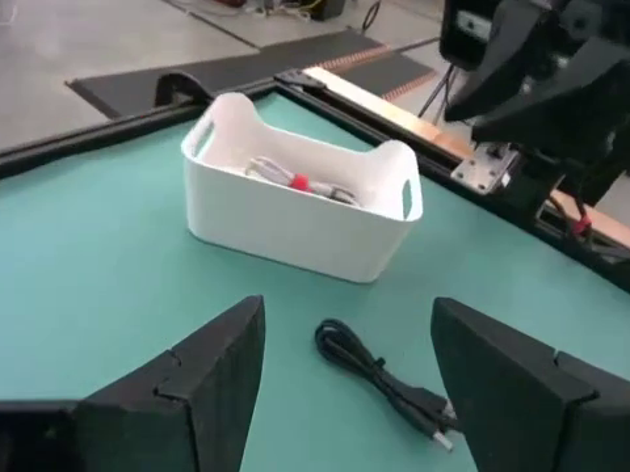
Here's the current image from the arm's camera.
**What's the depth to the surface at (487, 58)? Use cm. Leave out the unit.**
24.5

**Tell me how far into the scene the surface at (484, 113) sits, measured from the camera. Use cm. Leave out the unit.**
25.0

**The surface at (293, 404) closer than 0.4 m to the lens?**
Yes

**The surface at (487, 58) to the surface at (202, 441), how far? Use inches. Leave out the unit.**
10.0

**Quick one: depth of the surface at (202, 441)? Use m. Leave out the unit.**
0.063

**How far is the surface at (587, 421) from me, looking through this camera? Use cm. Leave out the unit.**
5.5

